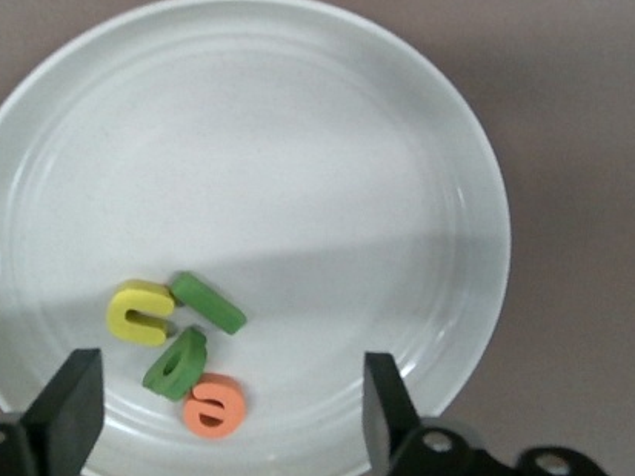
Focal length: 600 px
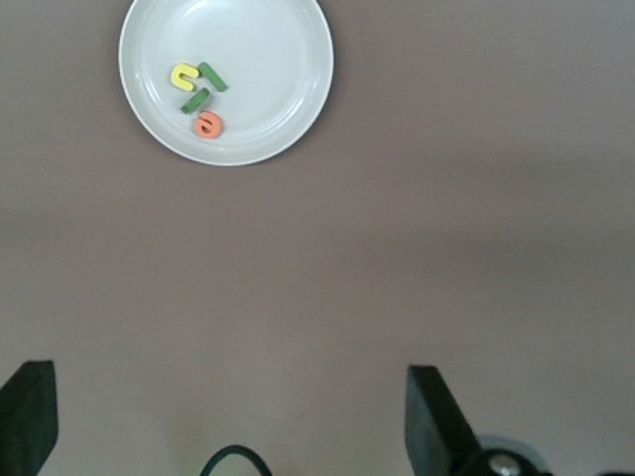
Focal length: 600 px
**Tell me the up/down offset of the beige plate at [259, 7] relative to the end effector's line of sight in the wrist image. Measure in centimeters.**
up: 15.8 cm

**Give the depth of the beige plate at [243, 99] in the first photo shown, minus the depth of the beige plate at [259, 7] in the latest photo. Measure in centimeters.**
-34.1 cm

